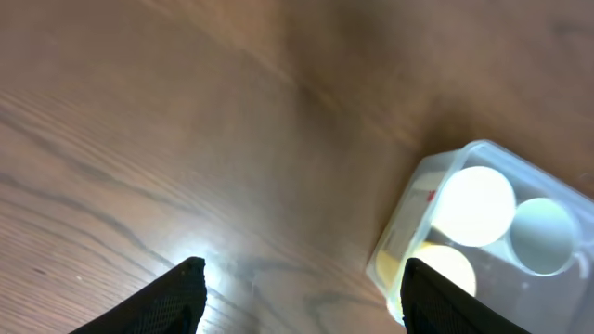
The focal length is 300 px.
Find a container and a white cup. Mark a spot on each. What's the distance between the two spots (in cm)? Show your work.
Container: at (531, 259), depth ≈ 29.8 cm
White cup: at (475, 207), depth ≈ 28.6 cm
Offset in the image plane ≈ 8.3 cm
Depth offset = 29.8 − 28.6 = 1.2 cm
Straight-line distance = √(offset in the image plane² + depth offset²) = √(8.3² + 1.2²) = 8.4 cm
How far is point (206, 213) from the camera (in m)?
0.34
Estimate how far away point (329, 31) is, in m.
0.36
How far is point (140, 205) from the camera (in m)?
0.33
